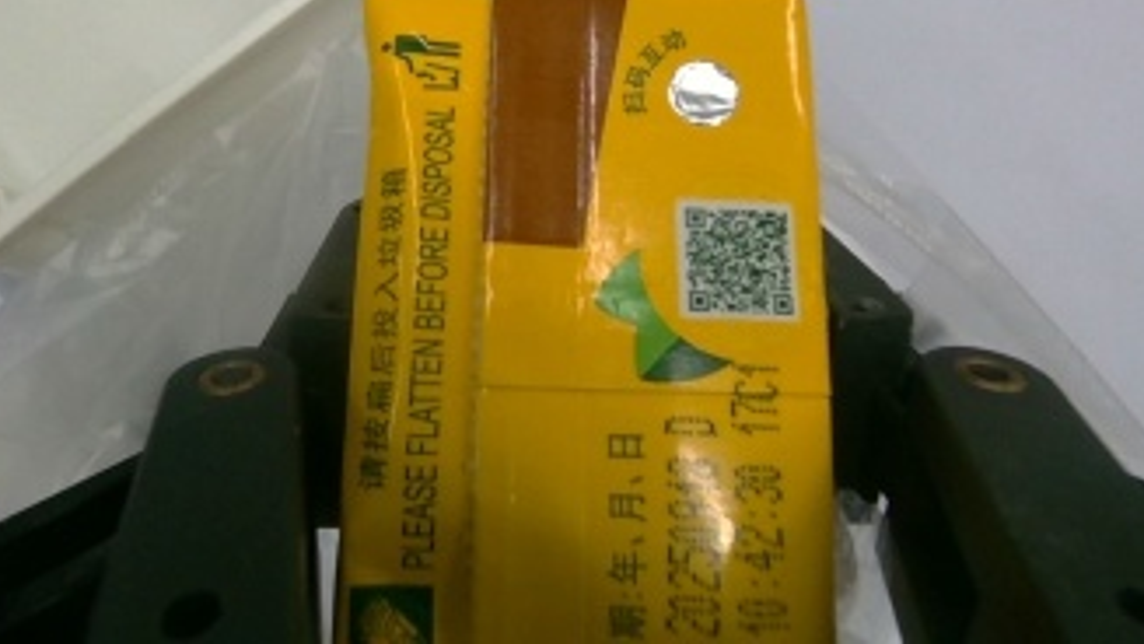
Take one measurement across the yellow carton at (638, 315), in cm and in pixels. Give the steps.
True size ≈ 4.5 cm
Endpoints: (358, 315), (823, 315)
Size in pixels = 823 − 358 = 465 px
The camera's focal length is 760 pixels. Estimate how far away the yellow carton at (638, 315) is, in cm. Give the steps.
Depth = focal length × true size ÷ size in pixels = 760 × 4.5 ÷ 465 = 7.4 cm
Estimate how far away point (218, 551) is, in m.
0.05
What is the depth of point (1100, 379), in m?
0.23
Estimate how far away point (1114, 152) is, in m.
0.25
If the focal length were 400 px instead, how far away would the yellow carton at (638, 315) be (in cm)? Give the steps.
Depth = focal length × true size ÷ size in pixels = 400 × 4.5 ÷ 465 = 3.9 cm
